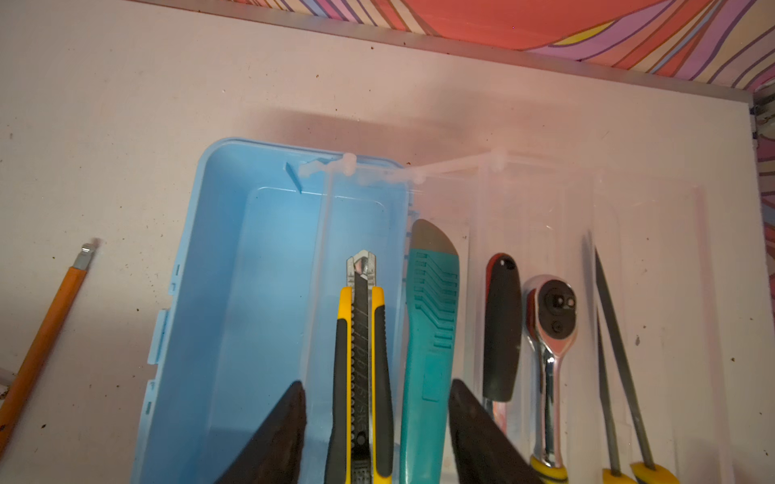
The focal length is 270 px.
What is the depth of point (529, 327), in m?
0.14
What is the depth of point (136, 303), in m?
0.25
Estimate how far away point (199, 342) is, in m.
0.21
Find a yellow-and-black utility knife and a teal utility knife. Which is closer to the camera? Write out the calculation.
Yellow-and-black utility knife: pixel (359, 462), depth ~ 15.2 cm
Teal utility knife: pixel (434, 263), depth ~ 17.3 cm
Compare the depths: 15.2 < 17.3
Closer to the camera: yellow-and-black utility knife
